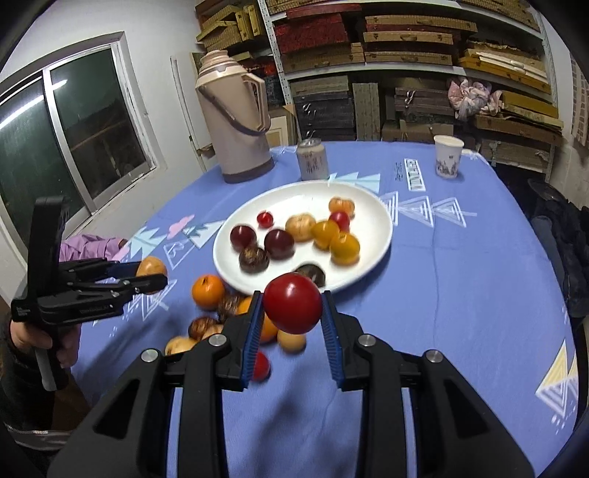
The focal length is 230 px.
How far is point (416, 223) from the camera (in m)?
0.315
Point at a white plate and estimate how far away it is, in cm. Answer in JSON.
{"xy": [371, 224], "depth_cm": 31.4}
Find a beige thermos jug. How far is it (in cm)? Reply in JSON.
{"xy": [238, 123], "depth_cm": 48.3}
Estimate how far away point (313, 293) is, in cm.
10.8
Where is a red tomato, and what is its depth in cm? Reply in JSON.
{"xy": [291, 301], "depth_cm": 10.3}
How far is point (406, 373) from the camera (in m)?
0.061
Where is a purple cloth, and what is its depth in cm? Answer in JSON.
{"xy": [99, 246], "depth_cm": 69.9}
